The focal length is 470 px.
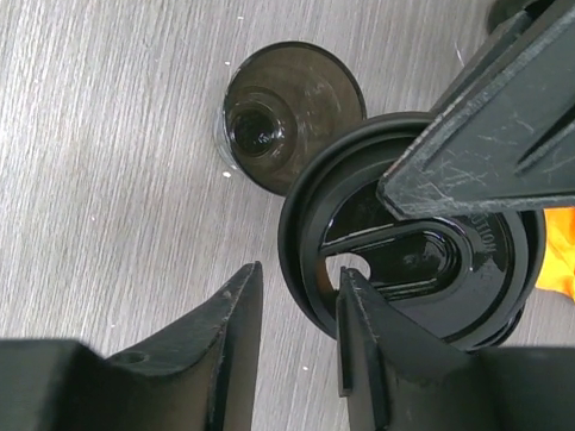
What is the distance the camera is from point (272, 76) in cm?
29.9

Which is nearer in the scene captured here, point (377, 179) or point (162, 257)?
point (377, 179)

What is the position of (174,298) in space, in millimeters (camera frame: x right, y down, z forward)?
(-82, 61, 344)

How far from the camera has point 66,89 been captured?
0.308 meters

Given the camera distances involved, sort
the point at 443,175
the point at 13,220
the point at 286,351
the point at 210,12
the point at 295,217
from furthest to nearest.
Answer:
the point at 286,351 > the point at 210,12 > the point at 13,220 > the point at 295,217 > the point at 443,175

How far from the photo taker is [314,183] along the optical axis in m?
0.144

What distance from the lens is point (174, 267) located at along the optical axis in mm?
342

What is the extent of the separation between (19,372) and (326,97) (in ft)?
0.918

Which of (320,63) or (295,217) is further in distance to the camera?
(320,63)

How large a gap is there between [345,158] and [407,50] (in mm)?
295

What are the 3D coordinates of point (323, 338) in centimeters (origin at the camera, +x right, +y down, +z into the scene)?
(3.1, 10.4, 39.1)

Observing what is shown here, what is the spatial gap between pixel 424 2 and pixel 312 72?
0.595 feet

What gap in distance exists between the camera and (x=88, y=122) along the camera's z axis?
1.030 feet

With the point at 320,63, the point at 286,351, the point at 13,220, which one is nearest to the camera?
the point at 320,63

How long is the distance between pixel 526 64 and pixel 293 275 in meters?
0.088

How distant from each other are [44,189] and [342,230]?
242mm

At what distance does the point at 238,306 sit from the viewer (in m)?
0.105

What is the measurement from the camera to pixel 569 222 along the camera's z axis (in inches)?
18.60

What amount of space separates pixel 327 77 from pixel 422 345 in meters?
0.228

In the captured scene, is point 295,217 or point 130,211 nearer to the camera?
point 295,217

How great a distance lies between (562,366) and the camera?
0.032 meters

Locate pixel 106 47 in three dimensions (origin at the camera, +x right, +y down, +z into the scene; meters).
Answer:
(-0.119, -0.111, 0.314)

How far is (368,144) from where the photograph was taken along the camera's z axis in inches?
5.58
